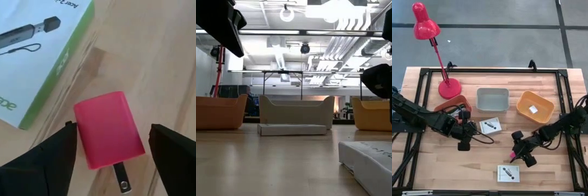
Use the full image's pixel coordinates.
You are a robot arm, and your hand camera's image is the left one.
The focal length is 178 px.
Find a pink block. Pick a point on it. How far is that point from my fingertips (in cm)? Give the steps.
Where the fingertips would meet: at (115, 128), depth ≈ 10.9 cm
Pink block: at (109, 129), depth ≈ 9.9 cm
Ahead = object depth - fingertip depth = 9.9 - 10.9 = -1.0 cm
Right of the fingertips ≈ -0.4 cm
Down from the fingertips ≈ -0.1 cm
Total distance = sqrt(ahead^2 + right^2 + down^2) = sqrt((-1.0)^2 + (-0.4)^2 + (-0.1)^2) = 1.1 cm
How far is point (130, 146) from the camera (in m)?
0.096
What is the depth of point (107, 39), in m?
0.146
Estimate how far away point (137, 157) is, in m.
0.118
